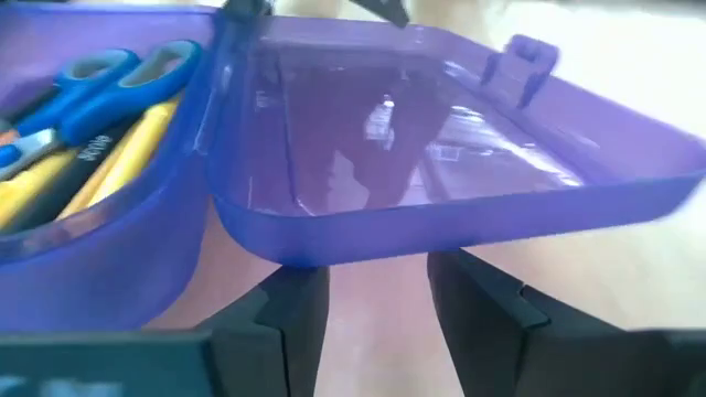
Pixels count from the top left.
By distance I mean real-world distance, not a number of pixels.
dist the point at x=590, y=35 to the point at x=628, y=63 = 6.0 centimeters
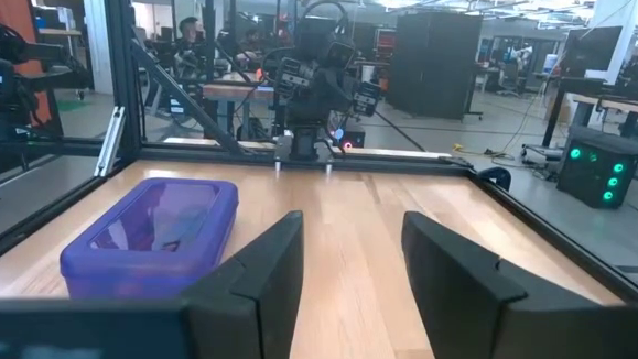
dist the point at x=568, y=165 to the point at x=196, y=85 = 315.0 centimeters
